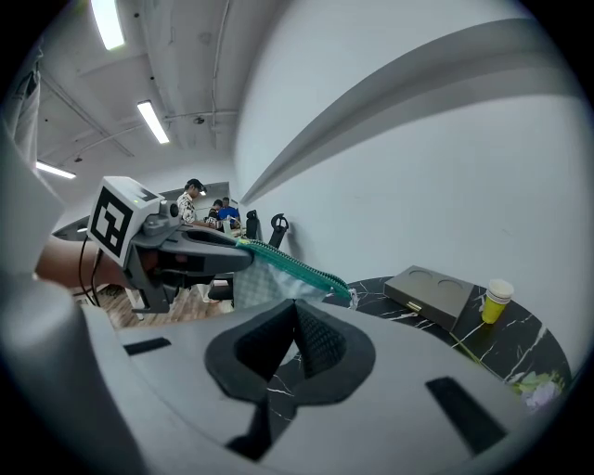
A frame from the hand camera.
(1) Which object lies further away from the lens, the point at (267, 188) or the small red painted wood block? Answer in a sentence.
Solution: I can't answer that: there isn't a small red painted wood block in the photo.
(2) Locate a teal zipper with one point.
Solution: (294, 270)
